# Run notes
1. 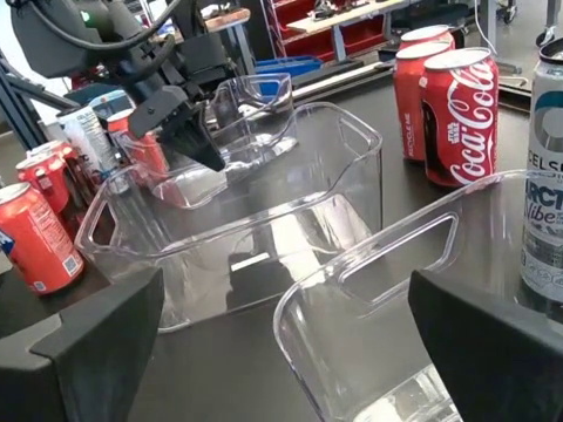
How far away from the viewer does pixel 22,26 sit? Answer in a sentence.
The estimated depth of pixel 22,26 from the camera is 26.1 centimetres.

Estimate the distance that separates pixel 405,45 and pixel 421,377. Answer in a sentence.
The vector from pixel 405,45 to pixel 421,377 has a length of 38.8 centimetres.

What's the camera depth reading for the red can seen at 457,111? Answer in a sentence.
The camera depth at the red can seen at 457,111 is 34.7 centimetres.

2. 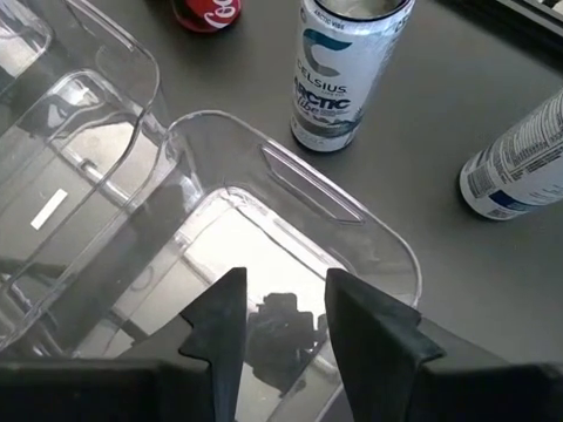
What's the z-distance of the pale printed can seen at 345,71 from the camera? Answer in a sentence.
The distance between the lens and the pale printed can seen at 345,71 is 21.3 centimetres.

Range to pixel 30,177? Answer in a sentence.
The estimated depth of pixel 30,177 from the camera is 31.2 centimetres.

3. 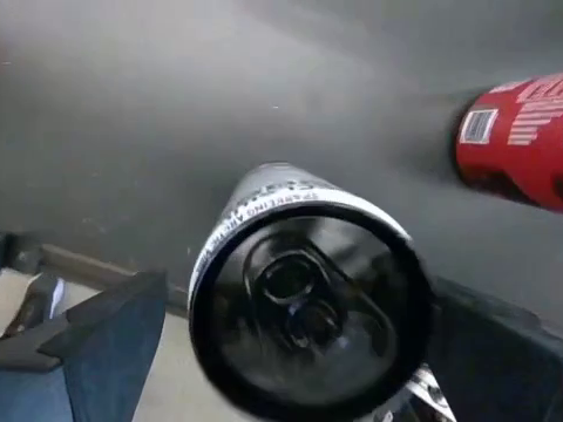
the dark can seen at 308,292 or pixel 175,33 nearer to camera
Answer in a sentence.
The nearer to the camera, of the dark can seen at 308,292 and pixel 175,33, is the dark can seen at 308,292.

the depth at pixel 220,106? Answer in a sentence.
From where the picture was taken, pixel 220,106 is about 22.5 centimetres away.

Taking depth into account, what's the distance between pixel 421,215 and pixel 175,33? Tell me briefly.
The distance of pixel 421,215 from pixel 175,33 is about 18.6 centimetres.

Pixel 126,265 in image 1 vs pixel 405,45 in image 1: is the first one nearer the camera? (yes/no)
Yes

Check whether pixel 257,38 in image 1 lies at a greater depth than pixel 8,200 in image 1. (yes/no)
Yes

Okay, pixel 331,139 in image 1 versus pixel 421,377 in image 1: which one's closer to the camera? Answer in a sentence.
Comparing pixel 331,139 in image 1 with pixel 421,377 in image 1, the nearer to the camera is pixel 421,377 in image 1.

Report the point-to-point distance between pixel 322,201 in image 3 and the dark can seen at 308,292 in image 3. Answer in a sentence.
The 3D distance between pixel 322,201 in image 3 and the dark can seen at 308,292 in image 3 comes to 2.1 centimetres.

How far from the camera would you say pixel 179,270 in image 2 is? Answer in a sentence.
Relative to the camera, pixel 179,270 in image 2 sits at a depth of 29.4 centimetres.

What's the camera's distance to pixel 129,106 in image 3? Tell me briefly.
The camera depth at pixel 129,106 in image 3 is 22.2 centimetres.

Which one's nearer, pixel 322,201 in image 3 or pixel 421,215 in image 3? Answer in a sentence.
Measured from the camera, the closer of pixel 322,201 in image 3 and pixel 421,215 in image 3 is pixel 322,201 in image 3.

